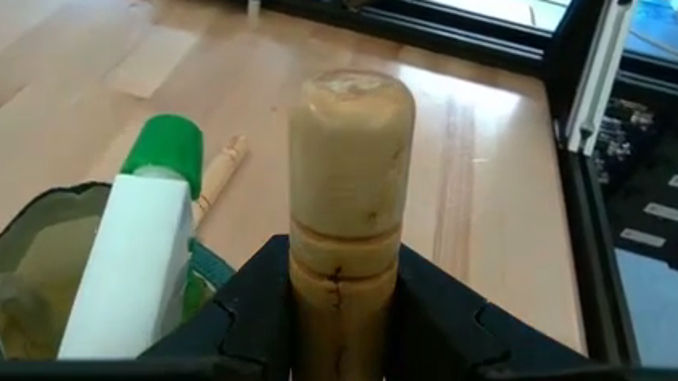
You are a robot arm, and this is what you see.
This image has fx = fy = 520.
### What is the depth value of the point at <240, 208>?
343 mm

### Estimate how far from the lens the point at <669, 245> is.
623 mm

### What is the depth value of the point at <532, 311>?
337 mm

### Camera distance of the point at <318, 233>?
74 mm

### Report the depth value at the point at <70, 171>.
334 mm

